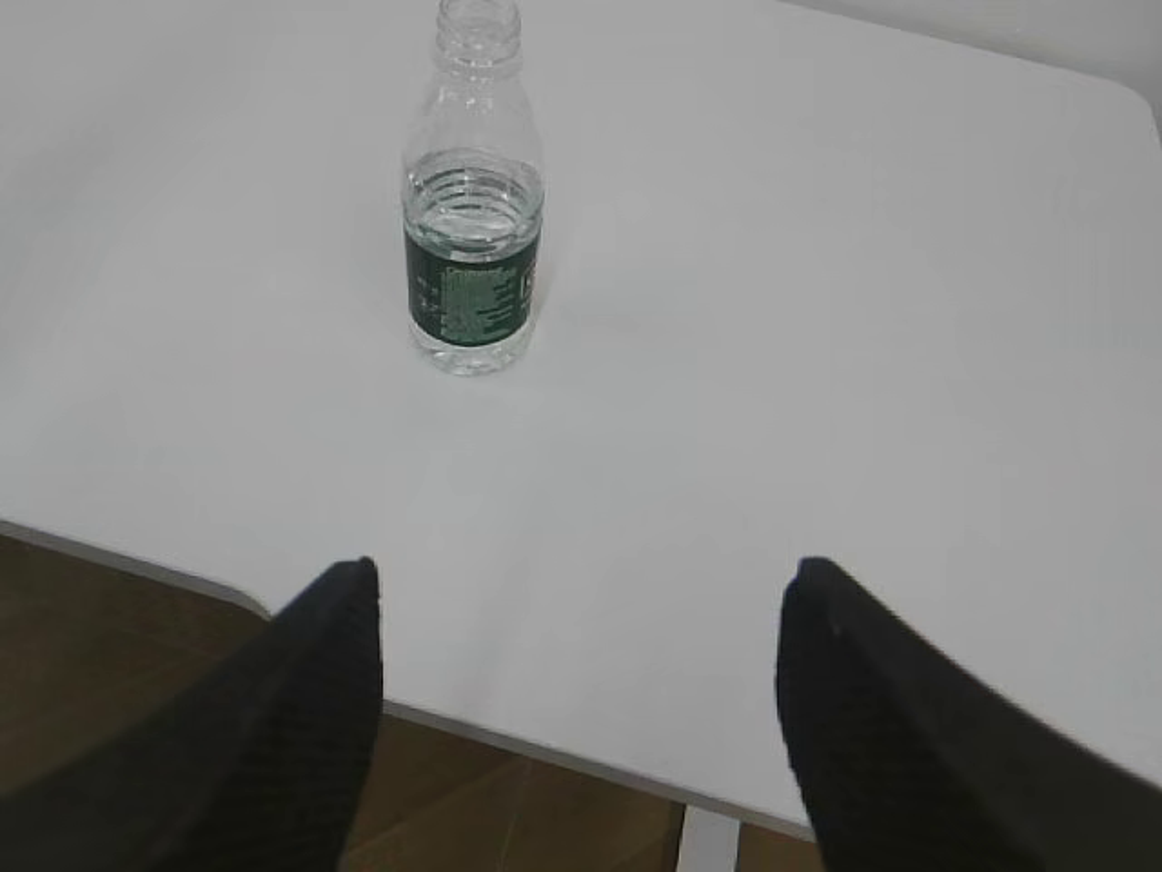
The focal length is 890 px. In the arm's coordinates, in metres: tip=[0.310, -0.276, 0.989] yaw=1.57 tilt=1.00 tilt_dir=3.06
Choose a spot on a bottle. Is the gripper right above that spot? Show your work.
Bottle: at (474, 204)
Spot straight below the gripper: (479, 832)
Offset right in the picture ≈ -0.017 m
Offset up in the picture ≈ 0.217 m
Picture right, in the arm's axes = (cos(yaw), sin(yaw)) = (cos(1.57), sin(1.57)) = (0.001, 1.000)
Picture up, in the arm's axes = (-sin(yaw), cos(yaw)) = (-1.000, 0.001)
Move = offset right × picture right + offset up × picture up = -0.017 × (0.001, 1.000) + 0.217 × (-1.000, 0.001) = (-0.217, -0.017) m
Target = tip + move = (0.310, -0.276) + (-0.217, -0.017) = (0.093, -0.293) m
Length of the move = √((-0.217)² + (-0.017)²) = 0.218 m
Lined up (within 0.02 m)? 0.218 ≥ 0.02, so no
